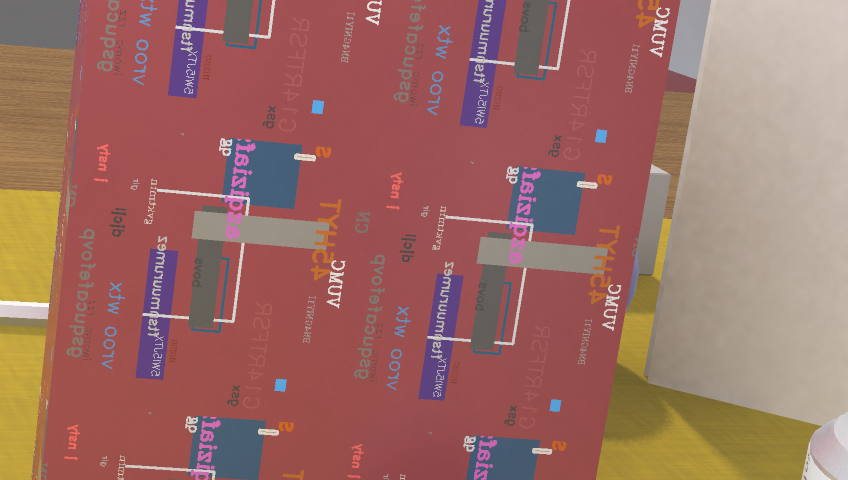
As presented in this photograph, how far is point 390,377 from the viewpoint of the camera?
23.74 inches

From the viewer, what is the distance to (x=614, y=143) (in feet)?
1.953

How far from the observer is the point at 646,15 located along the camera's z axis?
58.6cm

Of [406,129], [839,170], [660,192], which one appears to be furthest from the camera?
[660,192]

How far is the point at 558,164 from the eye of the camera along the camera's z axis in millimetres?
594

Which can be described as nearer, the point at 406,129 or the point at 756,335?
the point at 406,129

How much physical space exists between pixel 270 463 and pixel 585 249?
4.26 inches

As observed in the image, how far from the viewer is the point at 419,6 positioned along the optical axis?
1.883ft

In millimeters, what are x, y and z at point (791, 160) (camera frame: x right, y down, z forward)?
(138, -30, 795)

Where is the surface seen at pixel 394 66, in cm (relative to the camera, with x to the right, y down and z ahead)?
(-0.8, -4.7, 57.7)

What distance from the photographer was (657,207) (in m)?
0.977

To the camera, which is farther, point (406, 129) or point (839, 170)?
point (839, 170)

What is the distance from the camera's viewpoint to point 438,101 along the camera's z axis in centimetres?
58.2

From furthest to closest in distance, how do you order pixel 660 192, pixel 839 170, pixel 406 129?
pixel 660 192
pixel 839 170
pixel 406 129

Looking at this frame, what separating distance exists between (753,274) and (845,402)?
60 millimetres

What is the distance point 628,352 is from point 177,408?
312 mm

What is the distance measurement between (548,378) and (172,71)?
141 millimetres

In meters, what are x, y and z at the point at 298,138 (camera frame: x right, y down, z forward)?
(-0.034, -0.028, 0.578)

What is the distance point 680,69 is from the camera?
6013 millimetres

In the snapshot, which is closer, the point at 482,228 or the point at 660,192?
the point at 482,228

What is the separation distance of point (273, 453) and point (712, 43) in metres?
0.279

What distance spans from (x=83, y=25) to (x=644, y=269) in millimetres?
451

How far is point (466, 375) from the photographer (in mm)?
607
